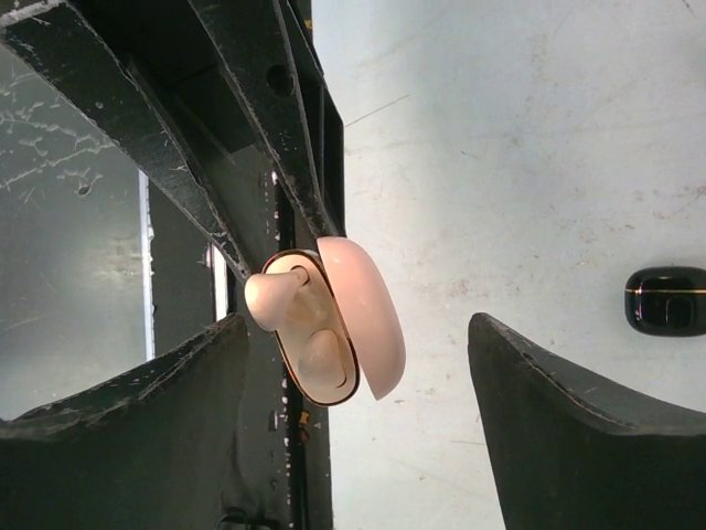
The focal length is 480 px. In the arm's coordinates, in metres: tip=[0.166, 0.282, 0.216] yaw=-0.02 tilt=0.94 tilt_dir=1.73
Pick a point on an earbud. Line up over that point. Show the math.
Earbud: at (270, 289)
Going straight down, the gripper lands at: (355, 322)
Error right in the image ≈ -0.021 m
Error up in the image ≈ 0.011 m
Image right, in the arm's axes = (cos(yaw), sin(yaw)) = (cos(-0.02), sin(-0.02)) = (1.000, -0.020)
Image up, in the arm's axes = (-sin(yaw), cos(yaw)) = (0.020, 1.000)
Move = error right × image right + error up × image up = -0.021 × (1.000, -0.020) + 0.011 × (0.020, 1.000) = (-0.021, 0.011) m
Goal = tip + move = (0.166, 0.282) + (-0.021, 0.011) = (0.145, 0.293) m
Length of the move = √((-0.021)² + 0.011²) = 0.024 m
Lined up already (within 0.02 m)? 0.024 ≥ 0.02, so no
